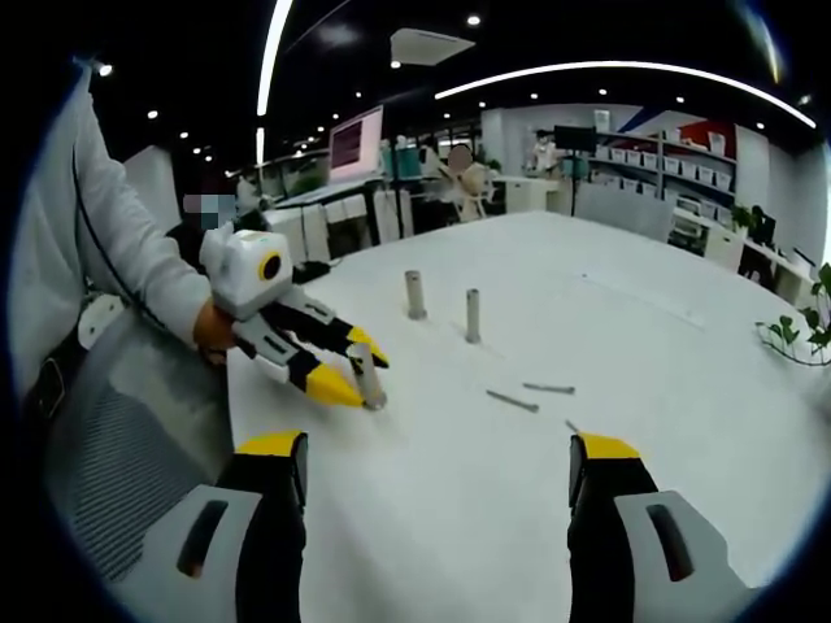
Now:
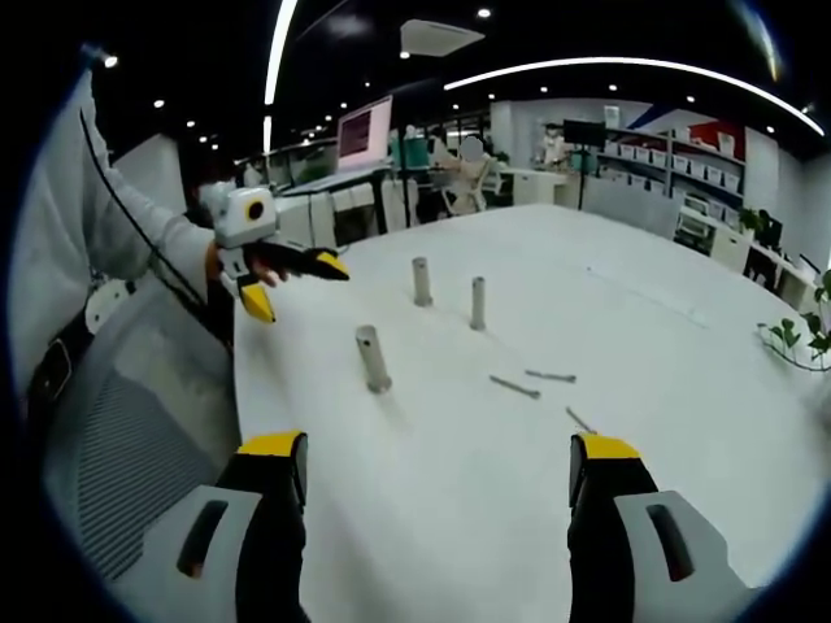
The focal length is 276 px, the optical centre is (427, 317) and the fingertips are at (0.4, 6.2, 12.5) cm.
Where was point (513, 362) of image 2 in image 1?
[510, 375]
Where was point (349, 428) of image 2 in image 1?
[345, 446]
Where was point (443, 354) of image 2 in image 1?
[438, 369]
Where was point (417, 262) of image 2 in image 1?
[410, 275]
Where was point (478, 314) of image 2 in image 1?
[473, 327]
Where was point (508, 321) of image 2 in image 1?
[503, 331]
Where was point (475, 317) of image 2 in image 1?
[470, 329]
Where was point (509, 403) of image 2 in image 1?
[506, 417]
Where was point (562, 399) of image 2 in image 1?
[561, 411]
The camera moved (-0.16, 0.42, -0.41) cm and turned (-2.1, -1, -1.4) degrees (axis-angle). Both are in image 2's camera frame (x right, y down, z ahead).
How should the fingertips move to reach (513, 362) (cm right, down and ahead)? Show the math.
In image 1: (510, 375)
Lens distortion: small
Corrected for the turn = (510, 375) rotated by (2.1, 1, 1.4) degrees = (513, 367)
Parallax in y = 367 − 362 = 5 px, too small to triangulate
Depth by eye ≈ 27.2 cm
Right of the camera ≈ 8.9 cm
Down from the camera ≈ 4.7 cm
Offset = (right, down, depth) − fingertips = (8.9, 4.7, 27.2) − (0.4, 6.2, 12.5) = (8.5, -1.5, 14.7) cm
Would closing now pinch that exact spot? no
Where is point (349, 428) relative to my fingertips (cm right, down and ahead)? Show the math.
In image 1: (345, 446)
Lens distortion: too large to triangulate
Depth by eye ≈ 21.6 cm
Right of the camera ≈ -6.6 cm
Down from the camera ≈ 9.6 cm
Offset = (right, down, depth) − fingertips = (-6.6, 9.6, 21.6) − (0.4, 6.2, 12.5) = (-7.0, 3.4, 9.1) cm
Would closing now pinch that exact spot? no
